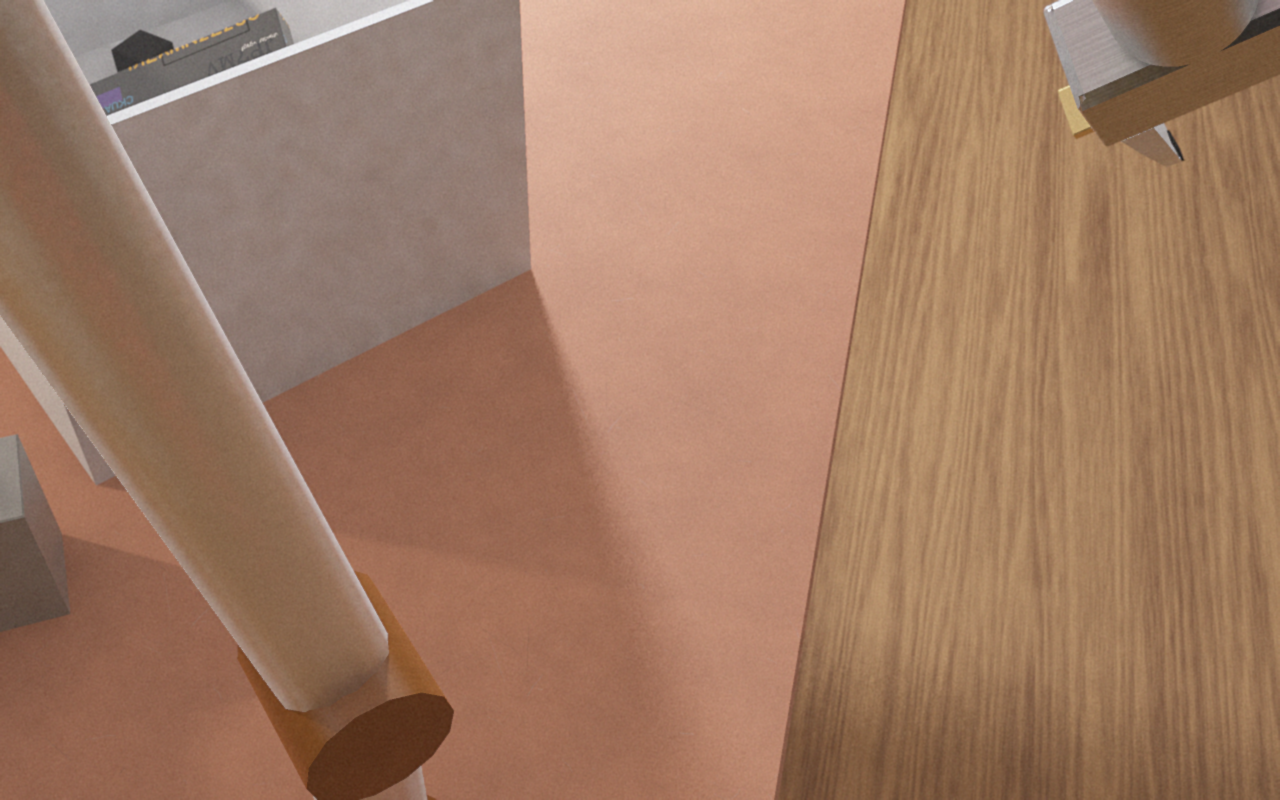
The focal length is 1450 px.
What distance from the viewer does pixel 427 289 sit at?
89.2 cm

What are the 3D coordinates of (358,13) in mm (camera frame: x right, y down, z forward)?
(-187, -257, 963)

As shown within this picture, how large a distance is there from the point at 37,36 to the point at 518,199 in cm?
61.0

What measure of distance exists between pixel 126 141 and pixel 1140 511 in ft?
4.510

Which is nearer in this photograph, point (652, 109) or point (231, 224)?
point (231, 224)

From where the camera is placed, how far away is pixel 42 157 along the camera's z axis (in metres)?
0.298

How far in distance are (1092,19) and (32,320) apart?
382mm

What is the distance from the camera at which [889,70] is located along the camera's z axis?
3.624 ft

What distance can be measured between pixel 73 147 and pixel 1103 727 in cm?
144.0

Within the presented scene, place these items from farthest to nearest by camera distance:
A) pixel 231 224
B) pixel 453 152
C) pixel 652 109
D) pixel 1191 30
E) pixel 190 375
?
pixel 652 109 → pixel 453 152 → pixel 231 224 → pixel 1191 30 → pixel 190 375

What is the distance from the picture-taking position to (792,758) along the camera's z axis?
1509mm

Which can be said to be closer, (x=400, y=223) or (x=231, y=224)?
(x=231, y=224)

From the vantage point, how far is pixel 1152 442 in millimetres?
1818

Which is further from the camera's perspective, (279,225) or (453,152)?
(453,152)

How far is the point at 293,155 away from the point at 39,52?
48.0 cm

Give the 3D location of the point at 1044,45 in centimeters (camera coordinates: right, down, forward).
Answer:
(67.2, -58.9, 240.5)

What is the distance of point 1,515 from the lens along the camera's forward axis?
694 mm

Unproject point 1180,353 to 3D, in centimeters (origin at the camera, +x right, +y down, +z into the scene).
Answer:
(71.9, -6.2, 192.6)

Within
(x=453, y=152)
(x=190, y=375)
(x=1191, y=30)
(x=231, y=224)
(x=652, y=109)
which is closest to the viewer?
(x=190, y=375)

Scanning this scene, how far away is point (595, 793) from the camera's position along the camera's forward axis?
69.6 cm

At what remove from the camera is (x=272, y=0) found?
42.44 inches

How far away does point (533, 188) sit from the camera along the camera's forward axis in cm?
100.0

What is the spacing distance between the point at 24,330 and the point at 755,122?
77.9 centimetres
